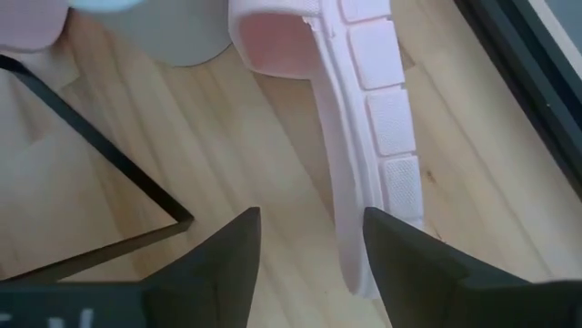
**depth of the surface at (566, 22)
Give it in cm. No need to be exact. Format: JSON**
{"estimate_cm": 17}

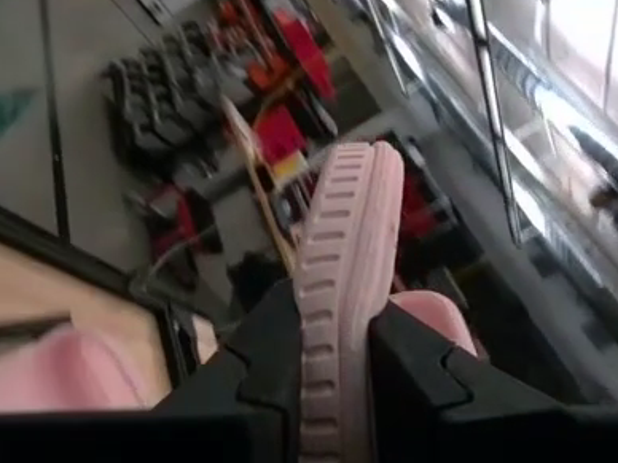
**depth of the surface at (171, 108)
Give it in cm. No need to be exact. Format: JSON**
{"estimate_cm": 325}

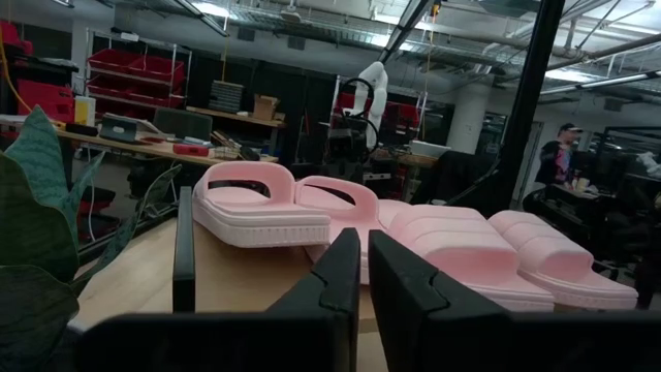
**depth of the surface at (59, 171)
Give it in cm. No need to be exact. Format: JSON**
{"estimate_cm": 27}

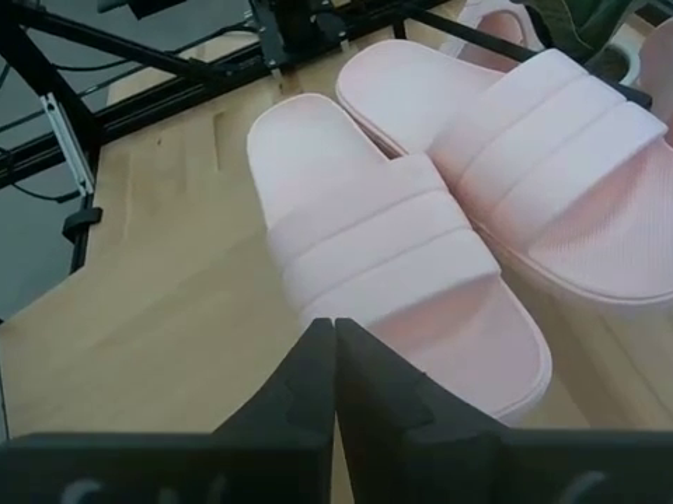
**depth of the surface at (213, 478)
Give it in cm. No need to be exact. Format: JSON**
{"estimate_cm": 3}

